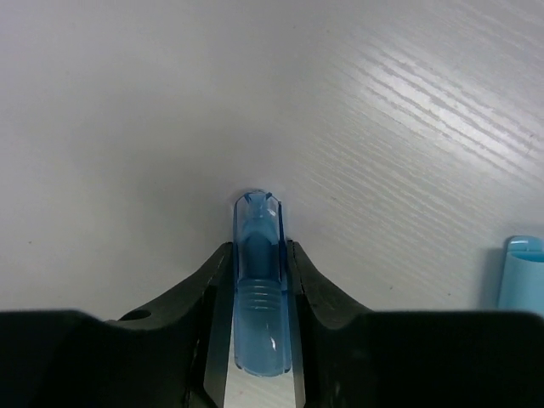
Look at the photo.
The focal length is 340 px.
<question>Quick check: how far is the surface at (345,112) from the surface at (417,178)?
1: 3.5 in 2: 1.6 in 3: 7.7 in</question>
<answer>2</answer>
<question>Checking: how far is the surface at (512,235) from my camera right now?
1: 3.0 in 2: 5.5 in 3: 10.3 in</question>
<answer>2</answer>
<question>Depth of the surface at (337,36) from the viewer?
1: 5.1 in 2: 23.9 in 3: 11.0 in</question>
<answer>1</answer>
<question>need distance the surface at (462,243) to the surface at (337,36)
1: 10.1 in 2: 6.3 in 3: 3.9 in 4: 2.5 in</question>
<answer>3</answer>
